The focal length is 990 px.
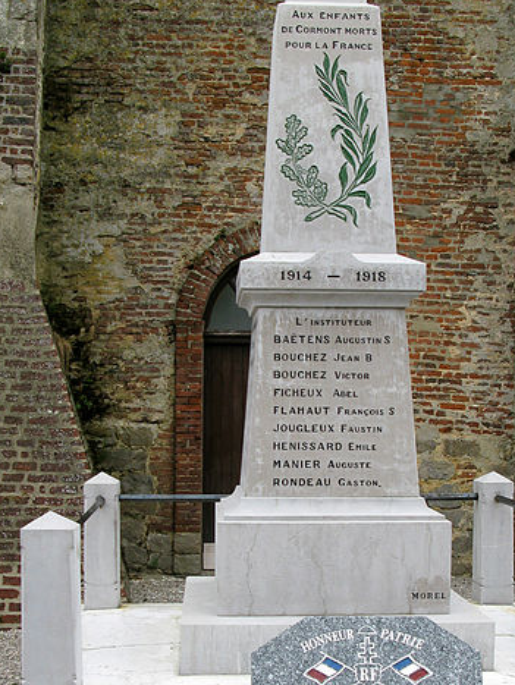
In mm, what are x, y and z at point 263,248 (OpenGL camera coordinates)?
(28, 420, -4535)

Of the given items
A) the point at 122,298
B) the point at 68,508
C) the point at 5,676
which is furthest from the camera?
the point at 122,298

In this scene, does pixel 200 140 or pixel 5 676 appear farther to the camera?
pixel 200 140

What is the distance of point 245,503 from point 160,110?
231 inches

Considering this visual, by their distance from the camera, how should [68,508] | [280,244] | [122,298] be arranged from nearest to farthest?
1. [280,244]
2. [68,508]
3. [122,298]

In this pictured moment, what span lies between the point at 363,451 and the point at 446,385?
5.16 meters

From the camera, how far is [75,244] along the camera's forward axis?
30.1 feet

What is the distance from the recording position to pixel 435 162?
9.47 meters

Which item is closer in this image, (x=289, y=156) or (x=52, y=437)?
(x=289, y=156)

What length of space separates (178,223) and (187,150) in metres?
0.68

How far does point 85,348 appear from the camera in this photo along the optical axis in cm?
908

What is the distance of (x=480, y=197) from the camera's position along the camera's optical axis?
948cm

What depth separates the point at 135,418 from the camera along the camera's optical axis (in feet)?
29.6

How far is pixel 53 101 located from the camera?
30.5 ft

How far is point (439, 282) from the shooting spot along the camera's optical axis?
30.7ft

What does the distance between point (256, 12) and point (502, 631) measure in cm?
657

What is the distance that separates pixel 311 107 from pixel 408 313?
4863mm

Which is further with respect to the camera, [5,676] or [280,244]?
[5,676]

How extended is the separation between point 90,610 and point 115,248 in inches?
172

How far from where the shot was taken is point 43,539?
134 inches

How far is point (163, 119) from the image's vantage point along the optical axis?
9.32 metres

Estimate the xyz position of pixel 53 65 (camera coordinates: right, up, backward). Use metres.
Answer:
(-1.84, 2.50, -9.33)

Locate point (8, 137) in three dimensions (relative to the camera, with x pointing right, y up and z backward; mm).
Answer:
(-1854, 1519, -7625)
